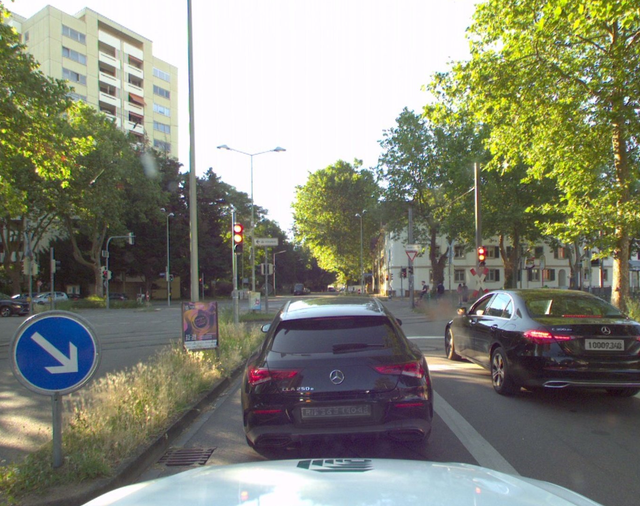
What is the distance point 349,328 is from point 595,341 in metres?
3.24

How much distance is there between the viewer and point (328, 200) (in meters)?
63.2

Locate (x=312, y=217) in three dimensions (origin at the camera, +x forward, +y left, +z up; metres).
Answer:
(67.70, 1.13, 4.99)

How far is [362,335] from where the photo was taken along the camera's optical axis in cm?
394

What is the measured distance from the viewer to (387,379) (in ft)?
12.1

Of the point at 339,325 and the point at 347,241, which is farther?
the point at 347,241

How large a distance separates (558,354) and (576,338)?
0.28 metres

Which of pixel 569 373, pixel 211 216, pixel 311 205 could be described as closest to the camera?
pixel 569 373

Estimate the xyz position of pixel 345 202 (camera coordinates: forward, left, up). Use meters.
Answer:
(63.98, -3.60, 6.81)

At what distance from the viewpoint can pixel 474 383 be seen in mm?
6672

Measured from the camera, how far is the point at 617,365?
5.11 meters

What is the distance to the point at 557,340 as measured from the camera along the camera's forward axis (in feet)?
17.2

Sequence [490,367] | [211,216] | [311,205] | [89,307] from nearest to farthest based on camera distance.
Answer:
[490,367] < [89,307] < [211,216] < [311,205]

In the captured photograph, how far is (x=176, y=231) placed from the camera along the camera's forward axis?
182 ft

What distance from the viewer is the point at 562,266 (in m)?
60.5

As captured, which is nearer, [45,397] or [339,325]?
[339,325]

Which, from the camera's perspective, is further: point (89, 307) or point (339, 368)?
point (89, 307)

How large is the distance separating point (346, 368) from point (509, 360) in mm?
3042

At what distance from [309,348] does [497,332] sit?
11.9 ft

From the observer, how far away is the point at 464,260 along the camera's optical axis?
189ft

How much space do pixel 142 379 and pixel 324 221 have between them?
187 ft

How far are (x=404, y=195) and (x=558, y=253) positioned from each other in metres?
30.4

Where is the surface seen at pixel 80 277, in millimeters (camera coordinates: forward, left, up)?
(53839, 28002, -2891)
